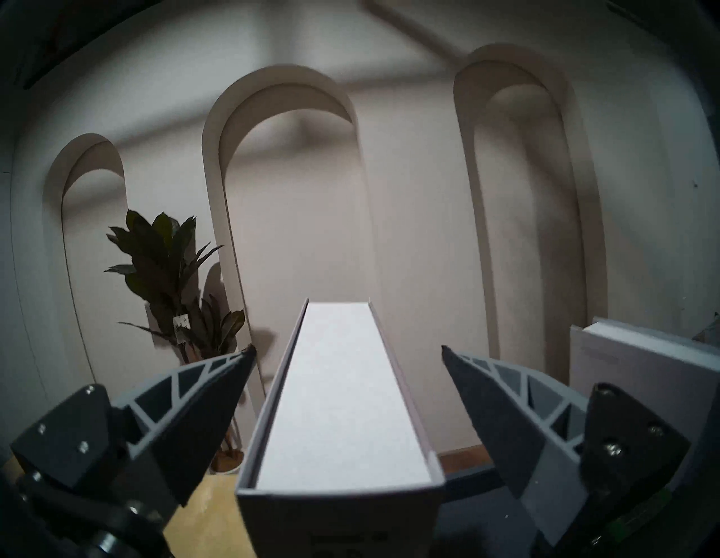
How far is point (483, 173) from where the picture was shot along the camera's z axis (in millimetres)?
1497

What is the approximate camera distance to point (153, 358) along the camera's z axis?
1581 mm

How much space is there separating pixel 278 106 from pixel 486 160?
1223mm

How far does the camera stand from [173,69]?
1.237 m

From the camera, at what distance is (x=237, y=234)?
1.523 meters

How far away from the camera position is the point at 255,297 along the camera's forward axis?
156.1 centimetres

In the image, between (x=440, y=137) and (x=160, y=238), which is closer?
(x=160, y=238)

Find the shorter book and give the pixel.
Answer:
(338,393)

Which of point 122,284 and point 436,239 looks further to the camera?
point 122,284

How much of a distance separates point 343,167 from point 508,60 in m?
1.220

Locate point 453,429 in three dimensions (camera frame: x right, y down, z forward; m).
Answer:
(0.548, 0.841, 1.427)

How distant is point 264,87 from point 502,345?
6.705ft

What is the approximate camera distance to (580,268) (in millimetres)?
1538

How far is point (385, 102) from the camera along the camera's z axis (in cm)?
127.8

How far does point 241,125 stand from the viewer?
145.9 centimetres

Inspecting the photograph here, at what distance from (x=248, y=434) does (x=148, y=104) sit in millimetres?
1914

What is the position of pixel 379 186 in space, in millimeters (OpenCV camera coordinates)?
(122, -442, 1317)

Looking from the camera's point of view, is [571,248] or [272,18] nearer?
[272,18]
